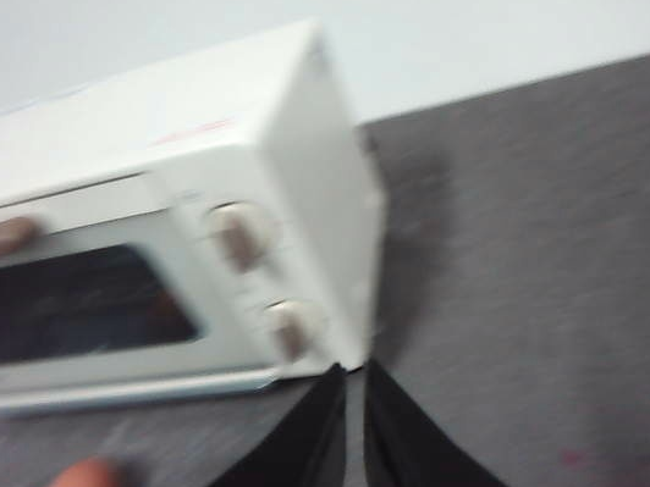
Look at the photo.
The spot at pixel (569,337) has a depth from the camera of 36.2 cm.
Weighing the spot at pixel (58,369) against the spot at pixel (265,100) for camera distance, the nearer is the spot at pixel (265,100).
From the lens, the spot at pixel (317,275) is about 32.0 cm away.
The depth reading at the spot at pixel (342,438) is 10.8 cm.
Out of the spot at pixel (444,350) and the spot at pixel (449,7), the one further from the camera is the spot at pixel (449,7).
